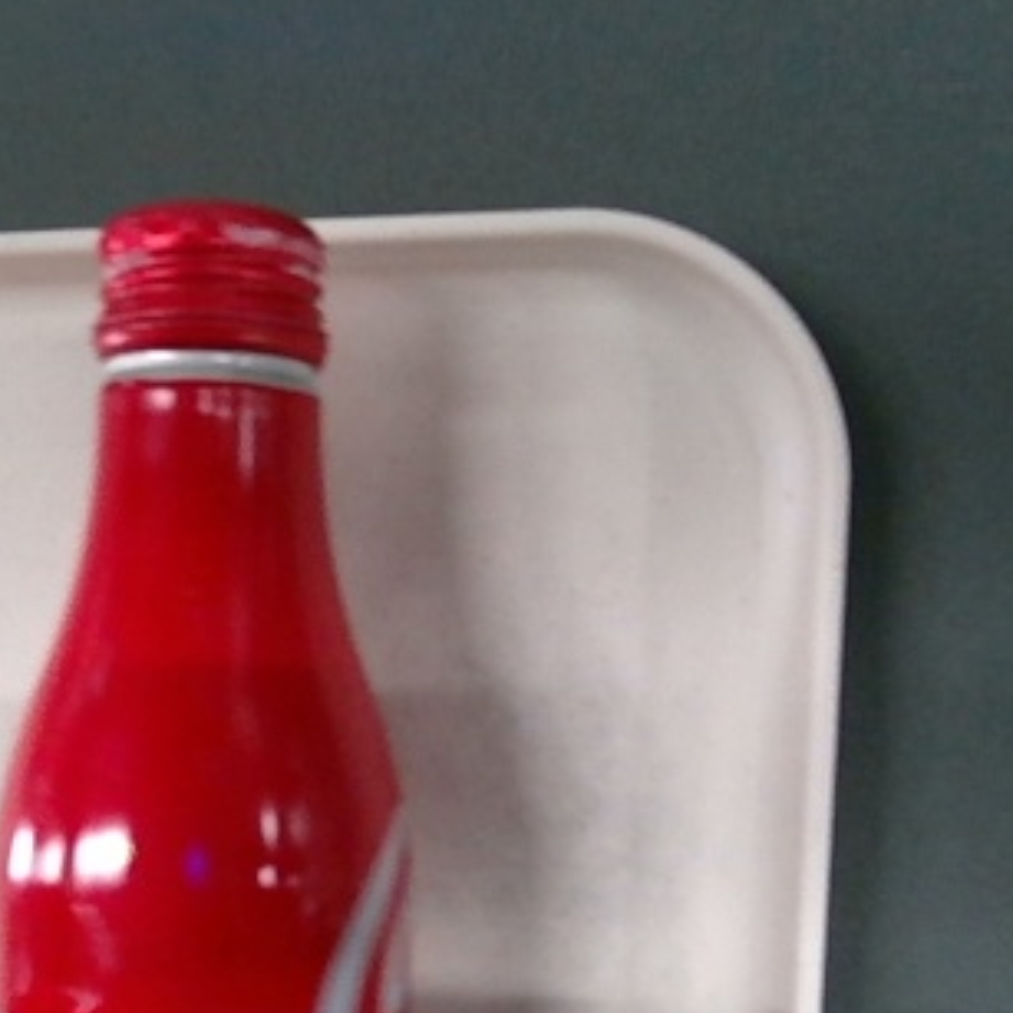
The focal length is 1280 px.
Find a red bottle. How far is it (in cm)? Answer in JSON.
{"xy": [199, 866], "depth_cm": 13.9}
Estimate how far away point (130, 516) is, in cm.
14.9
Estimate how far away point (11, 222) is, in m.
0.20
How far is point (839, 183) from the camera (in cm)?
16.7
